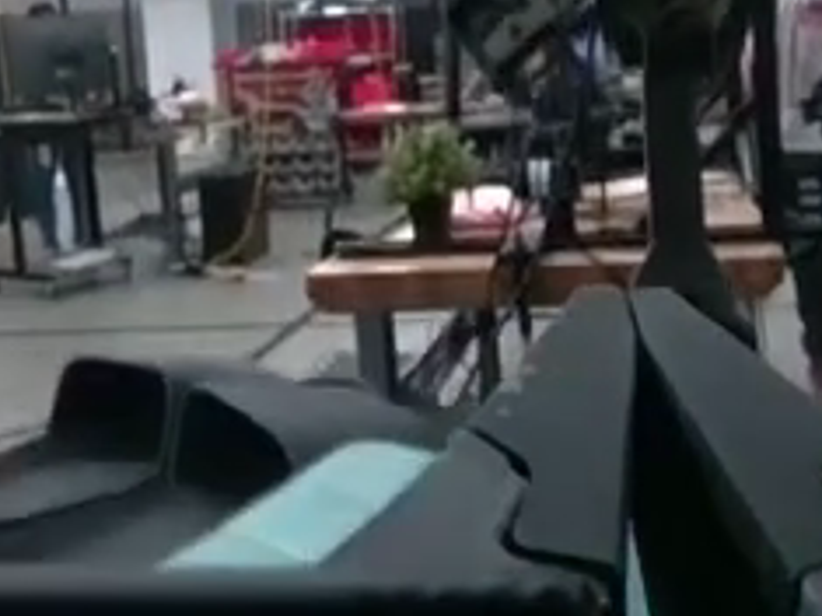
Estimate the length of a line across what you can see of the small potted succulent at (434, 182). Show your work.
Real size ≈ 15.9 cm
Edges: (400, 202), (473, 161)
Size in the image = √((473 - 400)² + (202 - 161)²) = 84 px
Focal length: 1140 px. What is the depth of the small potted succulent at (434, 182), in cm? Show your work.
Depth = focal length × real size / size in the image = 1140 × 15.9 / 84 = 215.8 cm
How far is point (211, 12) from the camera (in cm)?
568.1
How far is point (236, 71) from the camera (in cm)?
541.9
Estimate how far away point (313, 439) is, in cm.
36.7
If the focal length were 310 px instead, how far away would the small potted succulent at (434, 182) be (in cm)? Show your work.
Depth = focal length × real size / size in the image = 310 × 15.9 / 84 = 58.7 cm
